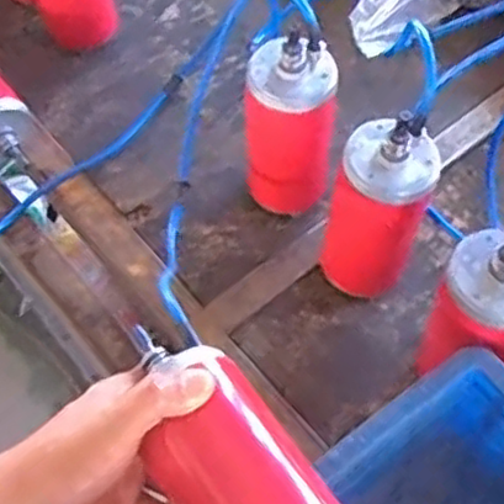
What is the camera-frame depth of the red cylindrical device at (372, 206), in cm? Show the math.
Opposite edges: (410, 116), (340, 292)
Physical span across the line of sight: about 15.9 cm
Span in pixels = sqrt((410 - 340)^2 + (292 - 116)^2) = 189 px
Focal length: about 820 px
Distance = focal length * physical span / span in pixels = 820 * 15.9 / 189 = 69.0 cm
